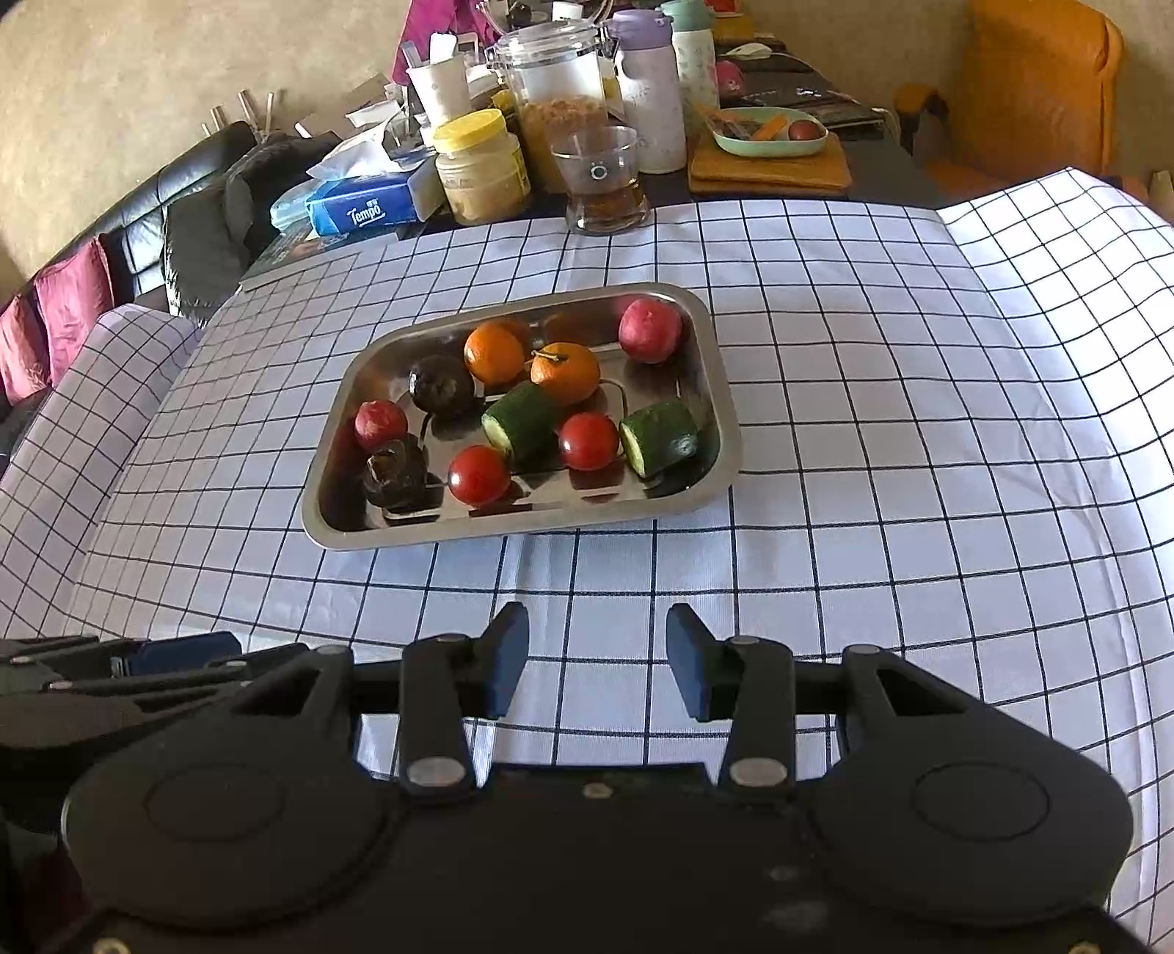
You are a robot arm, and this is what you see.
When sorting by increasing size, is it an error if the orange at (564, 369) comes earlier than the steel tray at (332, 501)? no
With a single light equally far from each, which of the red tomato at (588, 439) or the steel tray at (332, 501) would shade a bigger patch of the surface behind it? the steel tray
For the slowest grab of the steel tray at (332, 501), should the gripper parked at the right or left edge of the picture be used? right
